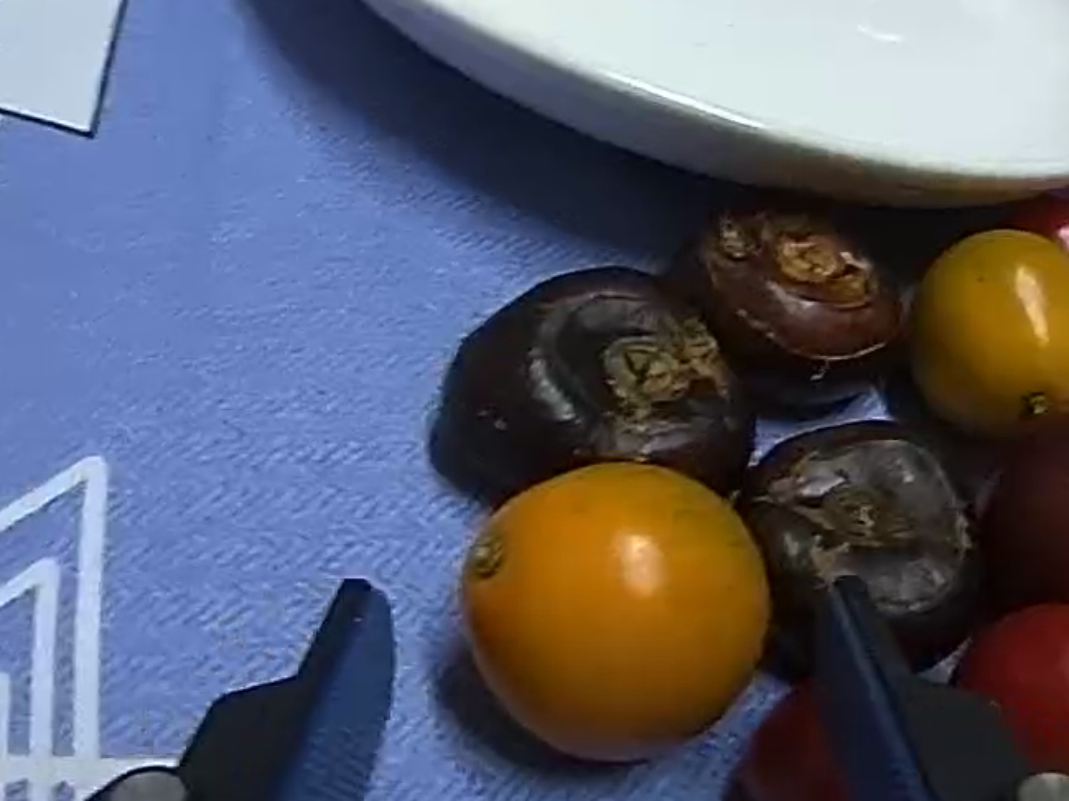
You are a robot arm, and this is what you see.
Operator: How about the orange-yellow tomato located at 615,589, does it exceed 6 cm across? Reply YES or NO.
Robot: NO
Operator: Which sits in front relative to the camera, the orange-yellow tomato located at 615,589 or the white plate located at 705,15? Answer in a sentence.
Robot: Comparing the orange-yellow tomato located at 615,589 with the white plate located at 705,15, the nearer to the camera is the orange-yellow tomato.
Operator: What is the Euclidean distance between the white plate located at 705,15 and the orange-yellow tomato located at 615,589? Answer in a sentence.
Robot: The orange-yellow tomato located at 615,589 lies at a distance from the white plate located at 705,15 of about 17.1 cm.
